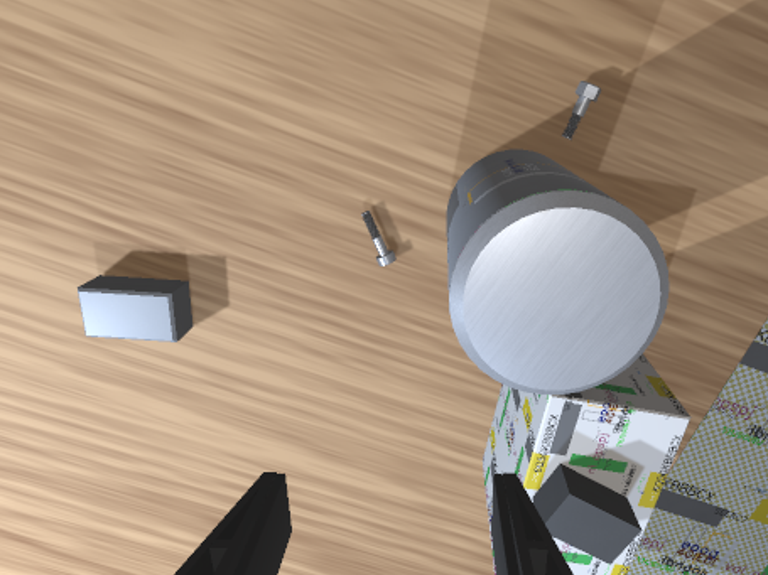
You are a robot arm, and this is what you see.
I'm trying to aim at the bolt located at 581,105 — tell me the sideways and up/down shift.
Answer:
Right by 3.0 inches, up by 3.1 inches
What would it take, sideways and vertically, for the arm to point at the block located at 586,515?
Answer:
Right by 2.7 inches, down by 2.7 inches
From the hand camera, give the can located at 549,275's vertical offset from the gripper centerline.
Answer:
Up by 1.3 inches
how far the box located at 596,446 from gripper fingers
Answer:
5.1 inches
